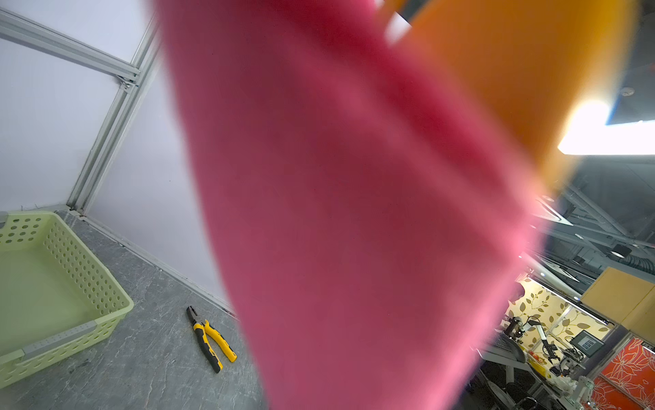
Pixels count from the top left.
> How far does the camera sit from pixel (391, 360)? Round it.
roughly 0.07 m
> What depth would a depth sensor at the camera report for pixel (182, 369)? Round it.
roughly 0.49 m
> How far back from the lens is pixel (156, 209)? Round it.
roughly 0.69 m
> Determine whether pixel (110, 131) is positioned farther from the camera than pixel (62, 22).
yes
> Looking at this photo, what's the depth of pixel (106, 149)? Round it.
roughly 0.65 m
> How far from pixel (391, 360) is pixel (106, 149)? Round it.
roughly 0.89 m
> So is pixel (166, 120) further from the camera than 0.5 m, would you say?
yes
